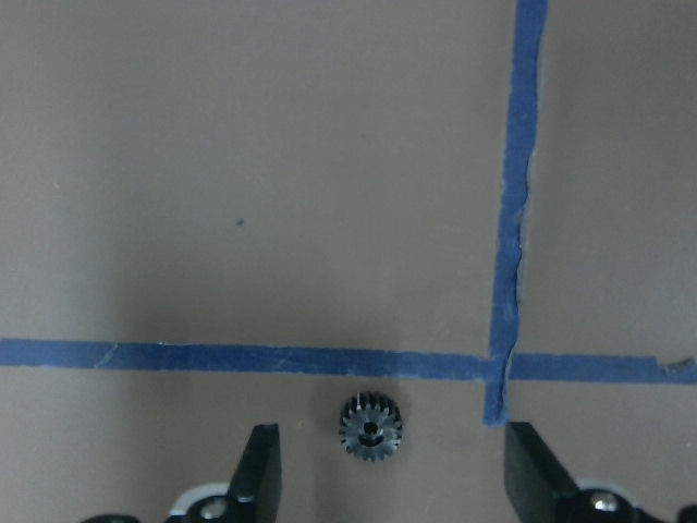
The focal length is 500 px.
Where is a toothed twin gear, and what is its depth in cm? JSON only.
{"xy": [371, 422], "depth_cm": 17.6}
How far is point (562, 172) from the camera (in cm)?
16.9
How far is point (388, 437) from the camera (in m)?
0.176
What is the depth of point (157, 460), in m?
0.187
